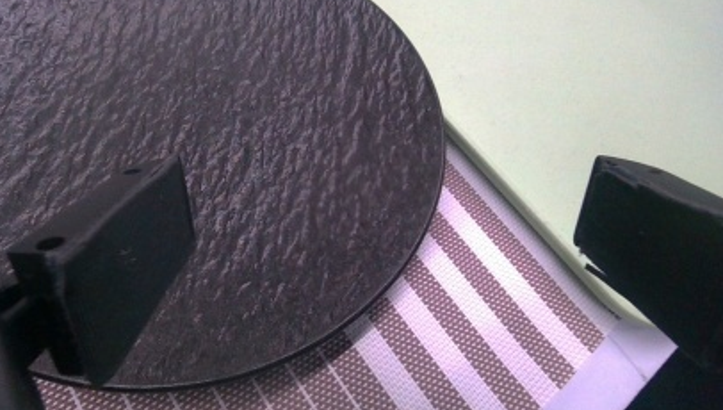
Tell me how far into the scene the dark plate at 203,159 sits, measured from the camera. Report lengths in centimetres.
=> 16.1 centimetres, roughly.
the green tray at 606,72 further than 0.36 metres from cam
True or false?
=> False.
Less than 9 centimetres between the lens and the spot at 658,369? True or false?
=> False.
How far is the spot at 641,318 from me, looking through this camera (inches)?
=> 6.4 inches from the camera.
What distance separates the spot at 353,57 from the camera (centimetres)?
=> Its depth is about 18.8 centimetres.
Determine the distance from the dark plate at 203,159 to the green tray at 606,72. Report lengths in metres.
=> Best guess: 0.231 metres.
